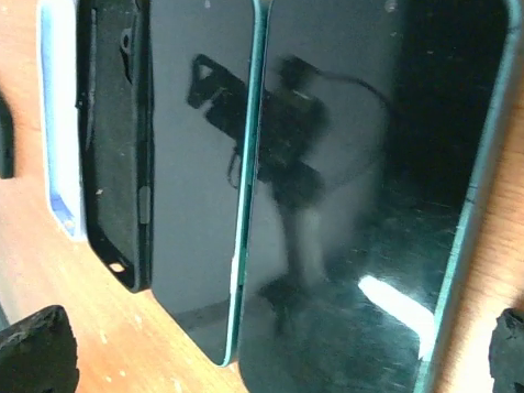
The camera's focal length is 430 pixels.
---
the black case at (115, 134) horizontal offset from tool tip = Left 3 in
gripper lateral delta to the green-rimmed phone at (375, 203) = Right 1 in
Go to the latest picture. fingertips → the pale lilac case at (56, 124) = 11 in
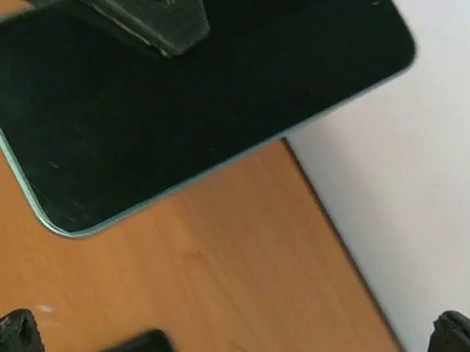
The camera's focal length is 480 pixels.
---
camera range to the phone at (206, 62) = 6 in
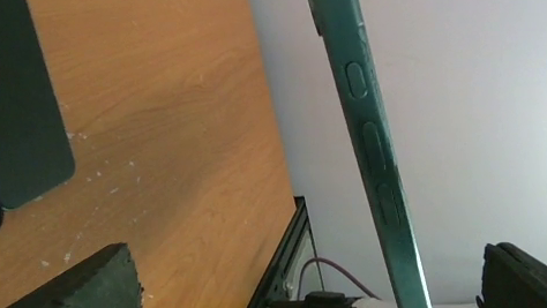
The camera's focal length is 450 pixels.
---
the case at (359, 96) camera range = 3 in
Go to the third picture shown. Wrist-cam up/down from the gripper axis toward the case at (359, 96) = Up
